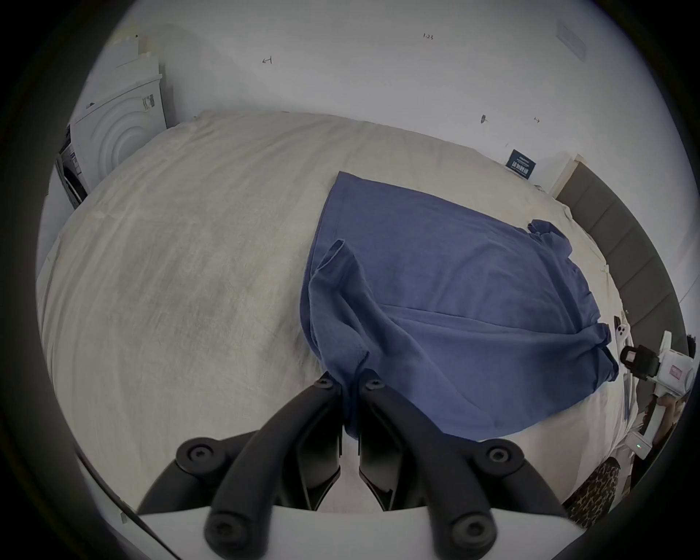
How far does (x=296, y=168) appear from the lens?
0.323 m

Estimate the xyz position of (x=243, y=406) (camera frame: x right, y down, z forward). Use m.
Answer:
(-0.086, 0.101, 0.132)

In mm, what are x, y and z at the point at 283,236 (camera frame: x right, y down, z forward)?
(-79, -52, 230)

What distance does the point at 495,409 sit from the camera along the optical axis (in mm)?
151

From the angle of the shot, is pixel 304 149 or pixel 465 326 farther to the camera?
pixel 304 149

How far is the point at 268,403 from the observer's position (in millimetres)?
137

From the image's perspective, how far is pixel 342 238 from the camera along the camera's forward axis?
238 mm

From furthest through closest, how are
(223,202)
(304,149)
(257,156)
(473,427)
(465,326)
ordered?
(304,149)
(257,156)
(223,202)
(465,326)
(473,427)

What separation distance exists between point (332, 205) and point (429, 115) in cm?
80.6

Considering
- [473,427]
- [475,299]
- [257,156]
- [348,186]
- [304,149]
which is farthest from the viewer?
[304,149]

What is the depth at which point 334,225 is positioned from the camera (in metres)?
0.248

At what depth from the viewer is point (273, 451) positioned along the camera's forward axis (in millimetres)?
45

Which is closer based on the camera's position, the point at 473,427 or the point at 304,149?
the point at 473,427

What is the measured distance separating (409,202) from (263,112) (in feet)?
2.637

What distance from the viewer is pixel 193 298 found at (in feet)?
0.565

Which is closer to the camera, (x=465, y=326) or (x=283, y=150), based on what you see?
(x=465, y=326)

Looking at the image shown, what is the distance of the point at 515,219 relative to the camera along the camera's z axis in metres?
0.376

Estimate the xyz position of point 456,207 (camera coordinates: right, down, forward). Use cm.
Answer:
(19.1, -13.1, 32.8)

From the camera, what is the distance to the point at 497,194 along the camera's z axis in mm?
436

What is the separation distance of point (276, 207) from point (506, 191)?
63.5 centimetres

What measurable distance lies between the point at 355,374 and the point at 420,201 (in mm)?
304

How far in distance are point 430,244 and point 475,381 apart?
175 mm

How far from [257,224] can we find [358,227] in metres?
0.127
